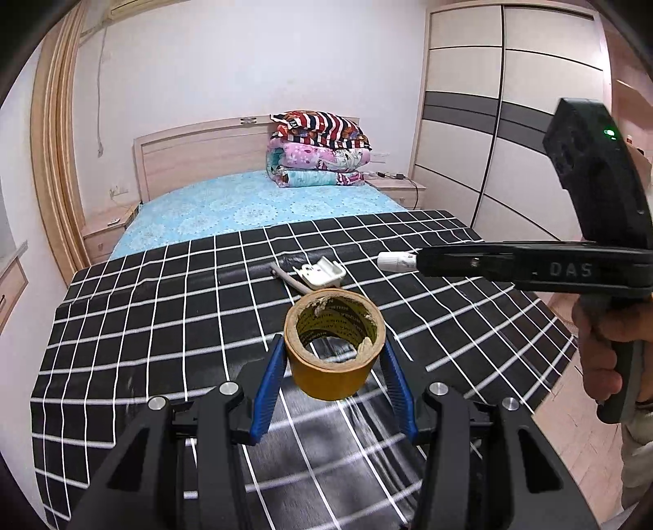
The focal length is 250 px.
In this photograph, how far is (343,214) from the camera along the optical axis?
121.3 centimetres

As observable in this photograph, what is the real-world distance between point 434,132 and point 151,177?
7.883 feet

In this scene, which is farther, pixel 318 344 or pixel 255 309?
pixel 255 309

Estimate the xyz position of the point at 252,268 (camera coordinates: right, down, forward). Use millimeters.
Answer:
(-122, -16, 367)

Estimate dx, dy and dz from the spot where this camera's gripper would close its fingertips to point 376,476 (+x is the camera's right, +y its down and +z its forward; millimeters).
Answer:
(36, 131, 28)

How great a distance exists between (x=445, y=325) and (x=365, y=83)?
2.115m

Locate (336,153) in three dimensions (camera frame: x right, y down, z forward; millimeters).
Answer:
(20, -819, 1494)

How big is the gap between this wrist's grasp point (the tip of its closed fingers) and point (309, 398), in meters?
0.120

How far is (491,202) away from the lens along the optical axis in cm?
156.7

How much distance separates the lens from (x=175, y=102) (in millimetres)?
1181

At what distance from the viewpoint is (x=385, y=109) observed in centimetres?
179.2

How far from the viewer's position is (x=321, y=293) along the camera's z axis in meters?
0.124

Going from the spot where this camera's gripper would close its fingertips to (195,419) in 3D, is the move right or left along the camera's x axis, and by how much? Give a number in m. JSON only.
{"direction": "left", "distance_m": 0.044}

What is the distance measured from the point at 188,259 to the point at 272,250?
14.6 cm

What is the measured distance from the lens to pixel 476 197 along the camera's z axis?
1.679m

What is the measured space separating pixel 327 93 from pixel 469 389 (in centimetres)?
206.7

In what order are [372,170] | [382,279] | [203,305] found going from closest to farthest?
1. [203,305]
2. [382,279]
3. [372,170]

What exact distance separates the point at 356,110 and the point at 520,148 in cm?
131.8

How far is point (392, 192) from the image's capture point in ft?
6.184

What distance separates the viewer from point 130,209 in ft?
4.340

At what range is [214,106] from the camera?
1.328 m

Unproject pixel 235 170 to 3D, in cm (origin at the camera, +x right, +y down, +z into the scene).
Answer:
(-74.8, -82.9, 168.8)

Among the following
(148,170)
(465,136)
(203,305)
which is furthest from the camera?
(465,136)

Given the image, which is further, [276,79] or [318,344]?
[276,79]

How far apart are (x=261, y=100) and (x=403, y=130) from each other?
129.6 centimetres

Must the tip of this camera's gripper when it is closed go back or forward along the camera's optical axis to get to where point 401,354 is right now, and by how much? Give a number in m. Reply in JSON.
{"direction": "back", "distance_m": 0.031}

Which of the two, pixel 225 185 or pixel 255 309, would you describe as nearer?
pixel 255 309
